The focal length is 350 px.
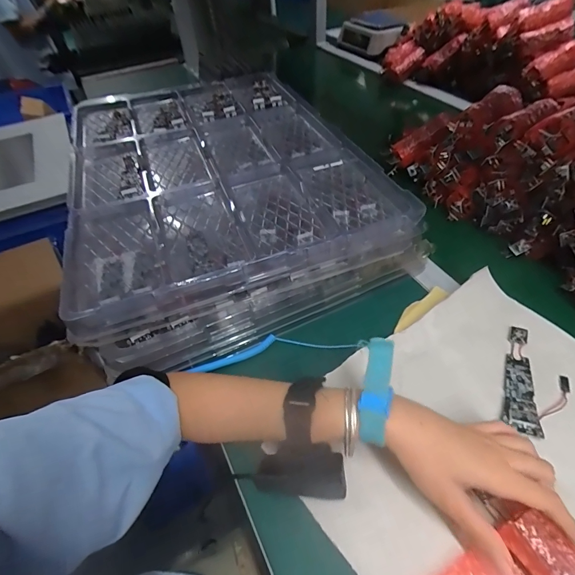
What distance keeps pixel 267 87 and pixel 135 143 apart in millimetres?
313

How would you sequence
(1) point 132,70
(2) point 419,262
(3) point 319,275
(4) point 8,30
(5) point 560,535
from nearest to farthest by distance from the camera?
(5) point 560,535, (3) point 319,275, (2) point 419,262, (1) point 132,70, (4) point 8,30

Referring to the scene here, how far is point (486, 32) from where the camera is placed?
0.795m

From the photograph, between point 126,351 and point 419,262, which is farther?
point 419,262

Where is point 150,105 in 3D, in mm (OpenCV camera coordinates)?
(-269, -358, 697)

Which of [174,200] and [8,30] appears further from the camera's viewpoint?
[8,30]

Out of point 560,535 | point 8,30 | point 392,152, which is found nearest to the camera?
point 560,535

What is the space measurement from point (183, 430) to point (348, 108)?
1279 mm

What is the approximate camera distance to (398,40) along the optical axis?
1.024m

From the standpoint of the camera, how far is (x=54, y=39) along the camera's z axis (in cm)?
170.5

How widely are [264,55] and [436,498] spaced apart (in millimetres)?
1369

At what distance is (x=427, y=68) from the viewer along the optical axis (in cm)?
90.8

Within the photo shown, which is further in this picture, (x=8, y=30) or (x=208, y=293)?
(x=8, y=30)

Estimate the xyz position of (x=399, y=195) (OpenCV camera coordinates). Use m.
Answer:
(0.138, -0.113, 0.439)

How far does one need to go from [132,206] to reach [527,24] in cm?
85.1

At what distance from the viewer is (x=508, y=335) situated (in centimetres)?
39.0

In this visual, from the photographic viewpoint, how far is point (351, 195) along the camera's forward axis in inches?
18.29

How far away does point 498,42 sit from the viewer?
2.529ft

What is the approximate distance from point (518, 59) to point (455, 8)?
21.8cm

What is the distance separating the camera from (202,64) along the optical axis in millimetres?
877

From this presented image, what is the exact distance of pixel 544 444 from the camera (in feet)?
1.042

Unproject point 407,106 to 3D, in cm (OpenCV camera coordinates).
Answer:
(33.9, -51.2, 100.4)

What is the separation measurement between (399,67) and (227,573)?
1.106 meters
